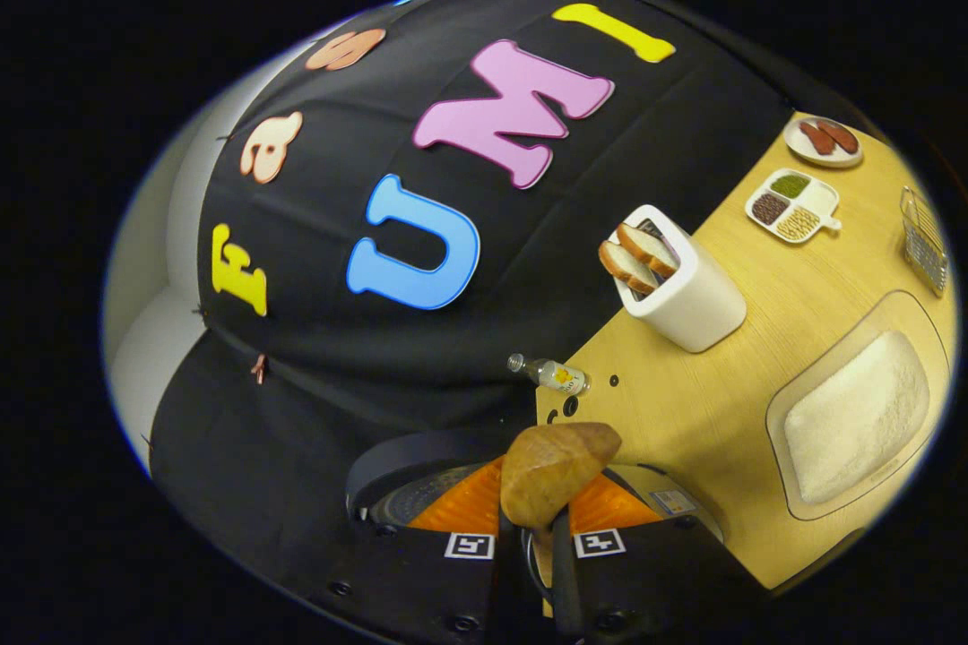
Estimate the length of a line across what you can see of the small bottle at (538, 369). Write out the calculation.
Real size ≈ 18.6 cm
Opposite edges: (507, 360), (588, 385)
Size in the image = √((588 − 507)² + (385 − 360)²) = 85 px
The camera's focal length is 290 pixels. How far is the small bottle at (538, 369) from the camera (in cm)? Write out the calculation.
Distance = focal length × real size / size in the image = 290 × 18.6 / 85 = 63.5 cm
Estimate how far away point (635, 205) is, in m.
0.53
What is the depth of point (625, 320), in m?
0.62
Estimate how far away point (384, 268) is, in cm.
57.9
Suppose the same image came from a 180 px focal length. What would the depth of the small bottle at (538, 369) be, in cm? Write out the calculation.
Distance = focal length × real size / size in the image = 180 × 18.6 / 85 = 39.4 cm
